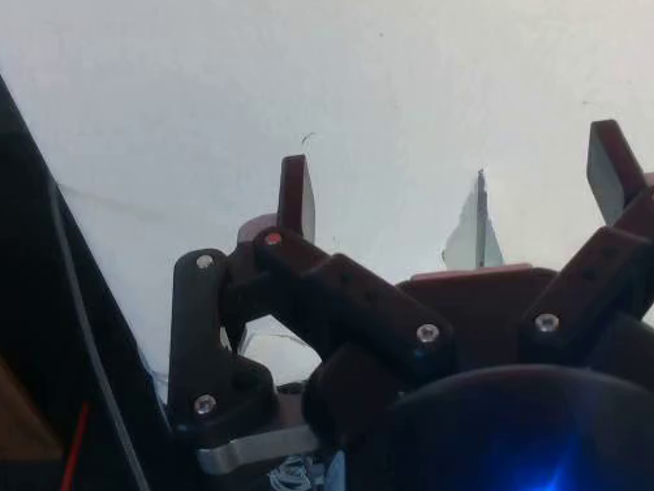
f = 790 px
How far away does pixel (x=149, y=177) sit from the point where this was shot? Report lengths in mm. Answer in a sentence.
Answer: I'd estimate 715 millimeters.
Is pixel (x=39, y=404) nearer the camera than pixel (x=650, y=133), or is it the reverse? Tell me briefly.
Answer: Looks like pixel (x=650, y=133).
Looking at this photo, what's the depth of pixel (x=133, y=297)? Report lengths in mm. Tell me briefly.
Answer: Roughly 844 millimeters from the viewpoint.
How far does pixel (x=590, y=201) lie from the point of view of this shot? Report lengths in mm. Answer in a sentence.
Answer: I'd say 714 millimeters.
Need depth of pixel (x=59, y=193) from the camera. Report lengths in mm. Tell me briefly.
Answer: Estimated at 745 millimeters.
